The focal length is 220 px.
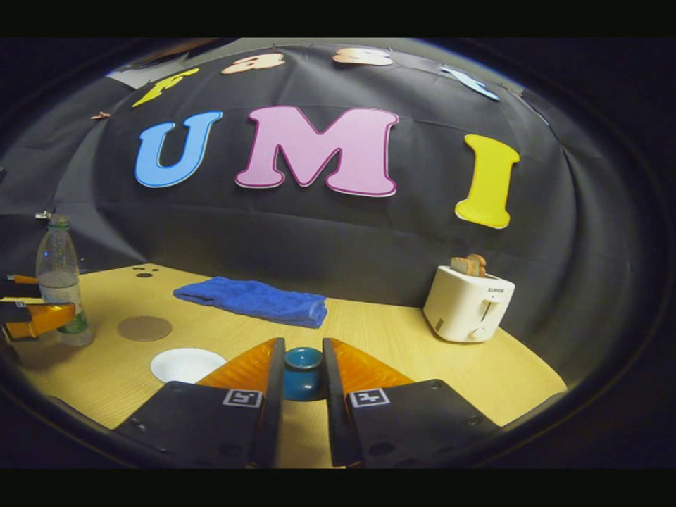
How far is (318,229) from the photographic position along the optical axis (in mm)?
484

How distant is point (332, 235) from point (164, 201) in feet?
1.667

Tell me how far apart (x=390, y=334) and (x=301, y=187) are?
1.304 ft

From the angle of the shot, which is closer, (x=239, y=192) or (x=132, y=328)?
(x=132, y=328)

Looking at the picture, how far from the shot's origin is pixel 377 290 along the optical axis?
1.747ft

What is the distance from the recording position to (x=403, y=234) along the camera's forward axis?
1.597 ft

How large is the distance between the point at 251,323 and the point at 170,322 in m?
0.152

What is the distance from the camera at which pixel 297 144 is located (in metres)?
0.420

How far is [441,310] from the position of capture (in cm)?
38.9

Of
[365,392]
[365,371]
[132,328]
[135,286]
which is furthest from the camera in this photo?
[135,286]

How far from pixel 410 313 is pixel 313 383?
17.83 inches

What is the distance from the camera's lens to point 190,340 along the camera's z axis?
23.3cm

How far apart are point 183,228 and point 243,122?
0.377m

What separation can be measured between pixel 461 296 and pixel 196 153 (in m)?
0.719

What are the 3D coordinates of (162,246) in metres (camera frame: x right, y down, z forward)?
(-0.543, -0.042, 0.496)

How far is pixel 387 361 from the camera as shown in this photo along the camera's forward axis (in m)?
0.279

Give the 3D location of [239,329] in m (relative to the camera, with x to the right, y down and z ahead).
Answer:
(-0.162, 0.144, 0.311)

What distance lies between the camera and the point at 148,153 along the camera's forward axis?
14.88 inches

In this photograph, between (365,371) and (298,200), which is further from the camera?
(298,200)

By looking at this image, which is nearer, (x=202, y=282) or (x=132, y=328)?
(x=132, y=328)

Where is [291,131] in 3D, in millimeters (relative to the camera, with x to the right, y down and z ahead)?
(-92, -331, 409)

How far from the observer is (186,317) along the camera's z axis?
29.4cm

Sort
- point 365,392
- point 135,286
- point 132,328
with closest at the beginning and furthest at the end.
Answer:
point 365,392, point 132,328, point 135,286
